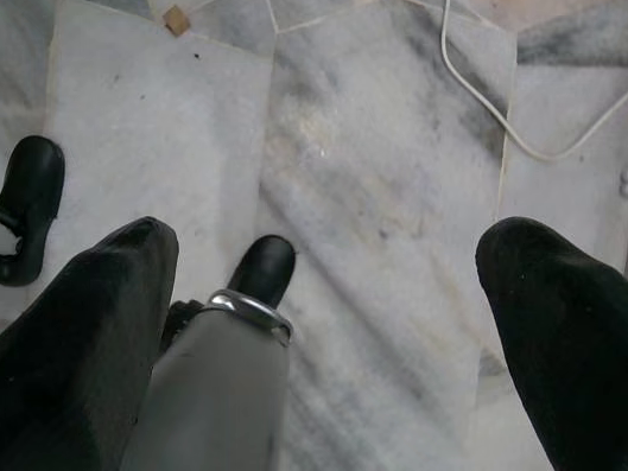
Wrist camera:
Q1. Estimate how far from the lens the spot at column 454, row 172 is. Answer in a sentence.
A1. Seen from the camera, the spot at column 454, row 172 lies at a depth of 64.5 cm.

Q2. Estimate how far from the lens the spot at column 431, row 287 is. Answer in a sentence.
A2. Seen from the camera, the spot at column 431, row 287 lies at a depth of 65.2 cm.

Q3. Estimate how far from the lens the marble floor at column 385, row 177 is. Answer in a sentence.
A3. Seen from the camera, the marble floor at column 385, row 177 lies at a depth of 64.0 cm.

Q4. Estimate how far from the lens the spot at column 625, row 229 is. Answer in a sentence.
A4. Seen from the camera, the spot at column 625, row 229 lies at a depth of 66.0 cm.

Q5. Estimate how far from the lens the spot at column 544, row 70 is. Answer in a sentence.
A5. Seen from the camera, the spot at column 544, row 70 lies at a depth of 64.2 cm.

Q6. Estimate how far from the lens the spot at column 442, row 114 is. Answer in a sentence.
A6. Seen from the camera, the spot at column 442, row 114 lies at a depth of 63.9 cm.

